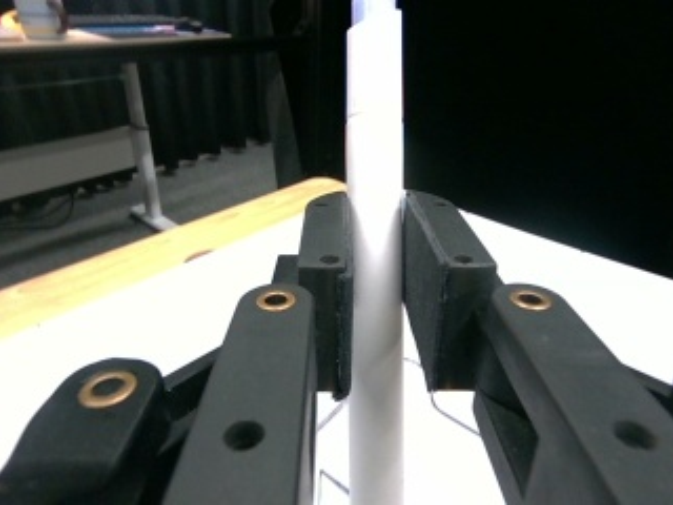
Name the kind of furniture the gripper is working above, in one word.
Table
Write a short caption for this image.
Gripper holding a slim white cylinder
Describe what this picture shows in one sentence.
A black two-fingered gripper holds a slim white cylindrical object upright above a white surface with a wooden edge, with a desk and dark curtains in the background.
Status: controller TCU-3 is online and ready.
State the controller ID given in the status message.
TCU-3
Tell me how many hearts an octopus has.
An octopus has three hearts.
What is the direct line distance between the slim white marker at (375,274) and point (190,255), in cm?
38.4
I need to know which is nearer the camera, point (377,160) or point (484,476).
point (377,160)
